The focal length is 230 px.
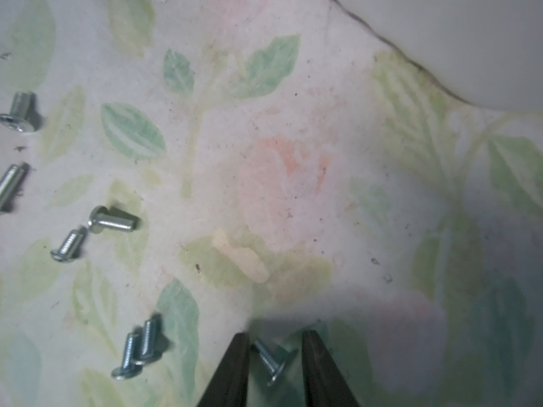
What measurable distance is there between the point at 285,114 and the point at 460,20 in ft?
0.26

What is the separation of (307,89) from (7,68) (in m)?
0.15

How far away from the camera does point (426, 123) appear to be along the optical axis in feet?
0.32

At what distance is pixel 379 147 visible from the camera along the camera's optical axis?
10.0 cm

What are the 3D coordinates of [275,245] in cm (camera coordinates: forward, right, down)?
(10.0, 0.2, 1.7)

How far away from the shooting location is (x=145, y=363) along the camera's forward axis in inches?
3.79

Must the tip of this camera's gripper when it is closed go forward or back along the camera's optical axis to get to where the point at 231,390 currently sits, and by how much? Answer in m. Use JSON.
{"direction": "back", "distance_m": 0.030}

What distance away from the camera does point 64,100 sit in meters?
0.11

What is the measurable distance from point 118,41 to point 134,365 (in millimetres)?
139

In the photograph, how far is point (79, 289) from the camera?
0.345ft

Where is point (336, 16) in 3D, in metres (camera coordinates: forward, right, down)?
(0.104, 0.029, -0.077)

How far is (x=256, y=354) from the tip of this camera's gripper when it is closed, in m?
0.01

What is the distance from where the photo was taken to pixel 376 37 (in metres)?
0.10

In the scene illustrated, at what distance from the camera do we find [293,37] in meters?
0.10

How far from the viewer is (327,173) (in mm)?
100

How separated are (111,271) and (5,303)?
56mm

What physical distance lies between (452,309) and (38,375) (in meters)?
0.19

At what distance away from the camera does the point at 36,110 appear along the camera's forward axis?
111 mm

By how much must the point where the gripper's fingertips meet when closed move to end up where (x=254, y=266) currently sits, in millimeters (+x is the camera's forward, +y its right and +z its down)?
(6, -6, -27)

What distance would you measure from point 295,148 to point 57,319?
134 mm

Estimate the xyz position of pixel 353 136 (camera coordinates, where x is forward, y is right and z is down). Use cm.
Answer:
(10.1, 3.5, -2.7)

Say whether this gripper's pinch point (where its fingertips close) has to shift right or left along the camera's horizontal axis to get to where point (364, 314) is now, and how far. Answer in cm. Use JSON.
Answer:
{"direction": "right", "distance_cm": 4.0}
